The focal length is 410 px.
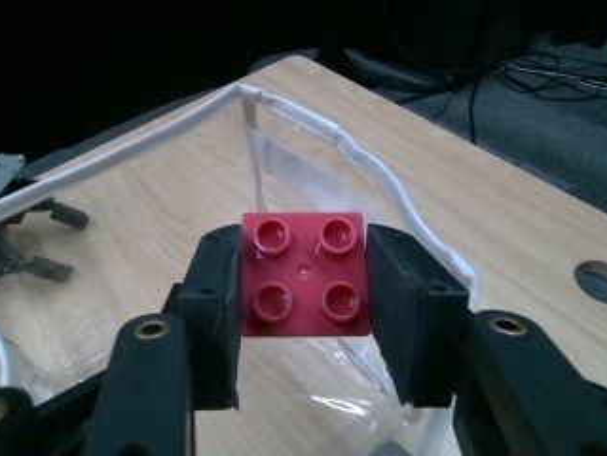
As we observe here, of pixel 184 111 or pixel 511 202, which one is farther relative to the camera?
pixel 184 111

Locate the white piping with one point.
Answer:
(361, 162)

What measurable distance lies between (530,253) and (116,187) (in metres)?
0.478

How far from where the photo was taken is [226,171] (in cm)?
52.1

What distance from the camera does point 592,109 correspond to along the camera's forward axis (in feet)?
5.509

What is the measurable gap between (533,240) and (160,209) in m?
0.409

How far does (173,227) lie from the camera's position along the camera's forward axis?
46.3cm

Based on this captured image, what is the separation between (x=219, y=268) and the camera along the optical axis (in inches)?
3.22

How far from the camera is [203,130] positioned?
1.910ft

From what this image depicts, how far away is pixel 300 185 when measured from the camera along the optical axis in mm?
286

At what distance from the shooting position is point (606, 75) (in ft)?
5.995

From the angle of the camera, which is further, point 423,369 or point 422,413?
point 422,413

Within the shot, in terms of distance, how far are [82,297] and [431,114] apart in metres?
1.579

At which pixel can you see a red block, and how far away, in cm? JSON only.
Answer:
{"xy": [304, 274], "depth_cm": 10.8}

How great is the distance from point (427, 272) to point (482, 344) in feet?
0.059

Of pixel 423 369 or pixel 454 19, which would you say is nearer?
pixel 423 369

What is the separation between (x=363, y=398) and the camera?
1.108 feet

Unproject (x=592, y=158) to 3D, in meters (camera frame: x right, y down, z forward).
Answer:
(0.988, -0.238, 1.497)

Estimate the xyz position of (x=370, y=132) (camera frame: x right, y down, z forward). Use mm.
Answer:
(89, -129, 565)
